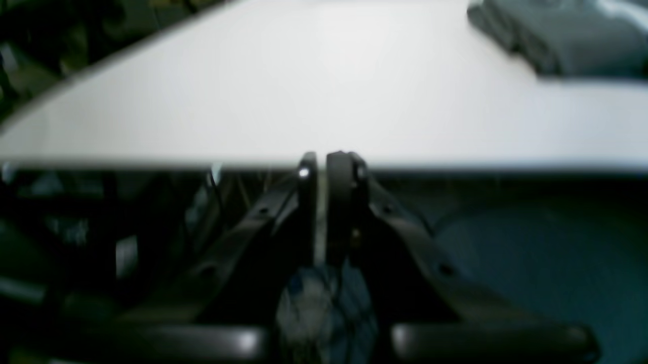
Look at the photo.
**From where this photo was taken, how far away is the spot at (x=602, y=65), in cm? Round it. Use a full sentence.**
The estimated depth of the spot at (x=602, y=65) from the camera is 28 cm.

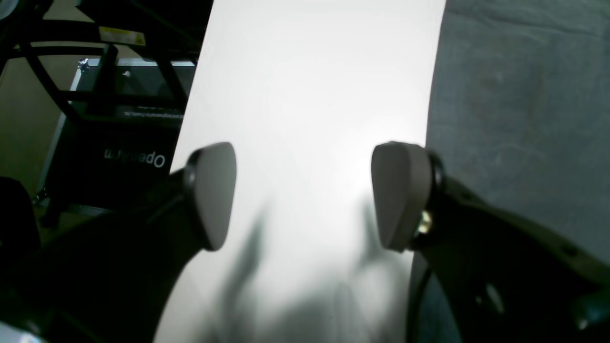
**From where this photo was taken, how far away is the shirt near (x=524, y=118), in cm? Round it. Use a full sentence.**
The estimated depth of the shirt near (x=524, y=118) from the camera is 18 cm.

